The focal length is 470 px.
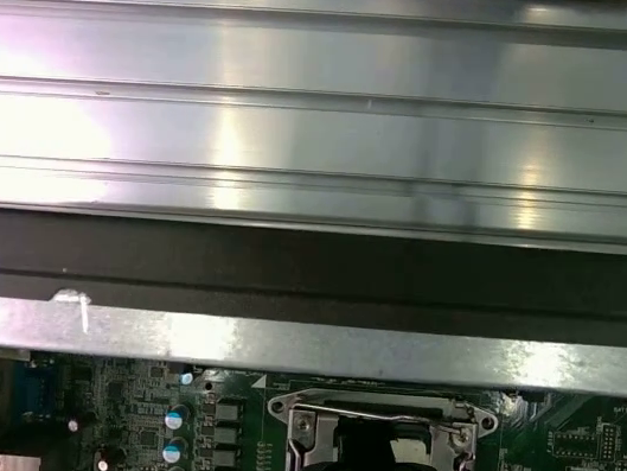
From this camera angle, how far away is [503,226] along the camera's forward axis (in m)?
0.239

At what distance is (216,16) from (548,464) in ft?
0.890

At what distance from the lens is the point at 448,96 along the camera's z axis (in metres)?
0.238

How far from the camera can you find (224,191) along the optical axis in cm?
24.8

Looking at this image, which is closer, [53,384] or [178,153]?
[53,384]

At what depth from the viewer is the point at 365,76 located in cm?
24.2

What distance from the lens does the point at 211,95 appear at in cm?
24.7

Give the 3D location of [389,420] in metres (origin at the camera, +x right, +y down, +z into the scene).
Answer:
(0.034, 0.083, 0.203)

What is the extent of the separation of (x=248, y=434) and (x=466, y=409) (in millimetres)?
100

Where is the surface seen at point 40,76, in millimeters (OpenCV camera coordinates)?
(-140, -82, 251)

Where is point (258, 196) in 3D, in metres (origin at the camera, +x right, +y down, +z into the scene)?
(-0.028, -0.020, 0.248)

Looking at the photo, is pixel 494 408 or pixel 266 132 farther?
pixel 266 132

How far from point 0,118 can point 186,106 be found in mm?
96

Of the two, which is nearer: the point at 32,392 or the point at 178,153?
the point at 32,392

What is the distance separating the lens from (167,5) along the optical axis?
9.79 inches

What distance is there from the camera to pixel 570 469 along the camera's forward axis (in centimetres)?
20.2

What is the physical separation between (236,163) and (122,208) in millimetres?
64

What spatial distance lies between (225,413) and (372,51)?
190 mm

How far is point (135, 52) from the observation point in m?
0.249

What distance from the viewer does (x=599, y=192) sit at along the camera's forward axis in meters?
0.235

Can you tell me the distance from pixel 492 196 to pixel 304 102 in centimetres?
10.9
